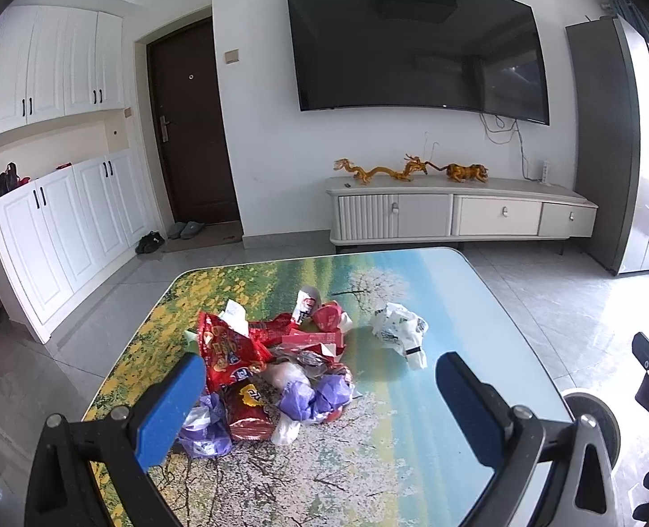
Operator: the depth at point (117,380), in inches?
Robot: Its depth is about 11.1 inches.
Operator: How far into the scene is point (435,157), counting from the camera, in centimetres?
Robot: It's 142.2 centimetres away.
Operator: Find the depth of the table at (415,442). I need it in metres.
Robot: 0.201 metres, roughly.
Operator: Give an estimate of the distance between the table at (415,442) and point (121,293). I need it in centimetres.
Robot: Around 193.9 centimetres, point to point.
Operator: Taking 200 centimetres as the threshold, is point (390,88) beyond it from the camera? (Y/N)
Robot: N
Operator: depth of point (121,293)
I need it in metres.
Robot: 1.485 metres.
